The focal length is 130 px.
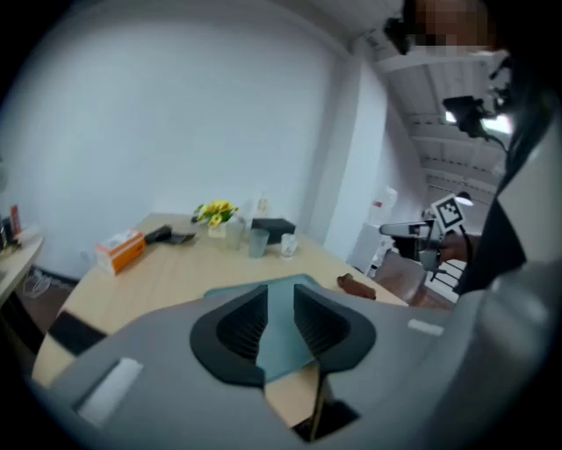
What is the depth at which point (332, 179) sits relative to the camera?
112.6 centimetres

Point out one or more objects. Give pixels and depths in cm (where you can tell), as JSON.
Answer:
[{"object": "tray", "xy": [281, 335], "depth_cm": 23.4}, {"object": "cloth", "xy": [356, 287]}]

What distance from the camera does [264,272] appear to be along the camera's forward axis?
44.1 cm

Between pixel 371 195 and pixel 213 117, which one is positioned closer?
pixel 213 117

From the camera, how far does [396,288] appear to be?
68.10 inches

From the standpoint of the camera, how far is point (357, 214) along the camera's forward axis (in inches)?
50.42

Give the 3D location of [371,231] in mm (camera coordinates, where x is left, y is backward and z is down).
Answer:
(-1114, -1462, 108)

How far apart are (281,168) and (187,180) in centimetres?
69.6

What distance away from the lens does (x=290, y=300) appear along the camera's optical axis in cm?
33.8

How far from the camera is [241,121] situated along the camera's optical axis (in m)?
0.766

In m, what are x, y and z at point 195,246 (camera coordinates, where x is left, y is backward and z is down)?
(0.352, -0.485, 0.097)

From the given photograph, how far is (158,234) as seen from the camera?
0.427 metres

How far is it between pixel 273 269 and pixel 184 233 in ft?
1.510

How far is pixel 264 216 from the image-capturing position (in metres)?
0.976

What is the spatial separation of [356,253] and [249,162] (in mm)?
1658

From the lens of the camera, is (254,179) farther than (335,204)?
No

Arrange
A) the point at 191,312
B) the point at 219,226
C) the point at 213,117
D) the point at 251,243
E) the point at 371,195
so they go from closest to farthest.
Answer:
the point at 191,312 < the point at 251,243 < the point at 219,226 < the point at 213,117 < the point at 371,195

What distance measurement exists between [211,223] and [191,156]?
557mm
